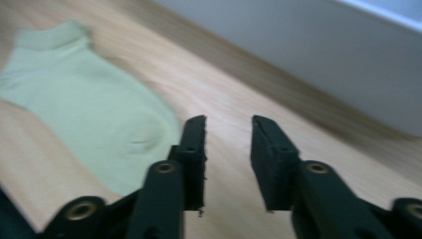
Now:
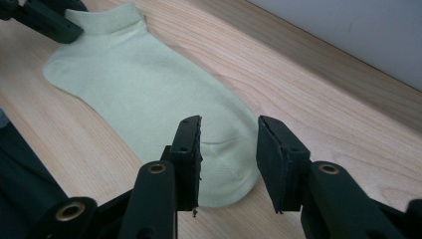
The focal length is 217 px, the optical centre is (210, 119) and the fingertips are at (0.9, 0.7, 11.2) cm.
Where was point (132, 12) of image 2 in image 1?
[75, 29]
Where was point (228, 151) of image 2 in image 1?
[153, 148]
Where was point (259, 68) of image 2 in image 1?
[186, 74]
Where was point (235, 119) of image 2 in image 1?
[161, 120]
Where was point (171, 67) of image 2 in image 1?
[108, 77]
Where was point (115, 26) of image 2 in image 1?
[60, 42]
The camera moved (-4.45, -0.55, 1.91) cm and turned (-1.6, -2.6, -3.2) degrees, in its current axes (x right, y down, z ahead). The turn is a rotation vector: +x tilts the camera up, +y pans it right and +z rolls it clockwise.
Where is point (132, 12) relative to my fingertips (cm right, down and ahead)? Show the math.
Same point in image 1: (75, 29)
Lens distortion: small
With the camera's turn undone = (75, 29) rotated by (1.6, 2.6, 3.2) degrees = (92, 17)
Disparity in x = 92 - 132 = -40 px
Pixels from centre = 92 - 210 = -118 px
Depth = (focal length * move right - pixels from centre * move ahead) / disparity = (217 * (-4.45) - (-118) * 1.91) / (-40) = (-965.65 - (-225.38)) / (-40) = -740.27 / (-40) = 18.5 cm
Right of the camera = (x - centre x) * depth / focal length = (132 - 210) * 18.5 / 217 = -6.6 cm
Down from the camera = (y - centre y) * depth / focal length = (12 - 119) * 18.5 / 217 = -9.1 cm
From the fingertips = (right, down, depth) - fingertips = (-6.6, -9.1, 18.5) - (0.9, 0.7, 11.2) = (-7.5, -9.8, 7.3) cm
Would the fingertips close on that exact spot? no
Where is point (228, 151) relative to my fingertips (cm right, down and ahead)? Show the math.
Same point in image 1: (153, 148)
Lens distortion: small
With the camera's turn undone = (153, 148) rotated by (1.6, 2.6, 3.2) degrees = (162, 139)
Disparity in x = 162 - 228 = -66 px
Pixels from centre = 162 - 210 = -48 px
Depth = (focal length * move right - pixels from centre * move ahead) / disparity = (217 * (-4.45) - (-48) * 1.91) / (-66) = (-965.65 - (-91.68)) / (-66) = -873.97 / (-66) = 13.2 cm
Right of the camera = (x - centre x) * depth / focal length = (228 - 210) * 13.2 / 217 = 1.1 cm
Down from the camera = (y - centre y) * depth / focal length = (151 - 119) * 13.2 / 217 = 1.9 cm
From the fingertips = (right, down, depth) - fingertips = (1.1, 1.9, 13.2) - (0.9, 0.7, 11.2) = (0.2, 1.2, 2.0) cm
Would the fingertips close on that exact spot? no
